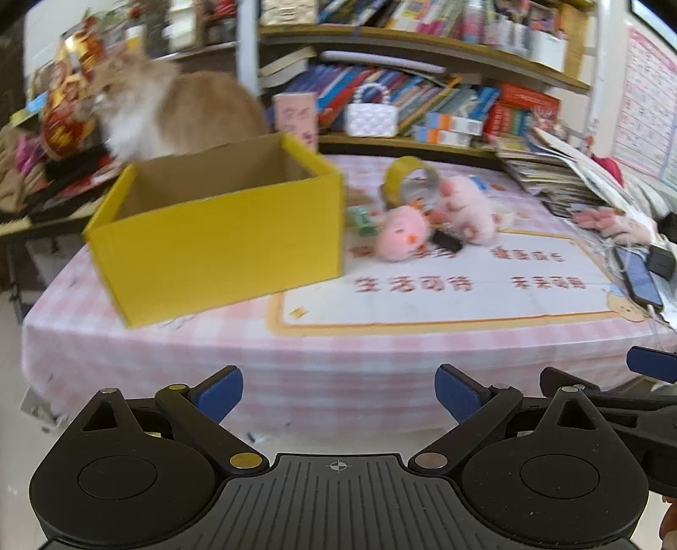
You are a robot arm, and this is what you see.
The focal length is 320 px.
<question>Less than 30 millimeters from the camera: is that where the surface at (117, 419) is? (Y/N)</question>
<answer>N</answer>
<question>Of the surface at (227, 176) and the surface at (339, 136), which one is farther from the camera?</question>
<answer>surface at (339, 136)</answer>
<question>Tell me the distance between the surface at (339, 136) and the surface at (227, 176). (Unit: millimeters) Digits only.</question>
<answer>391</answer>
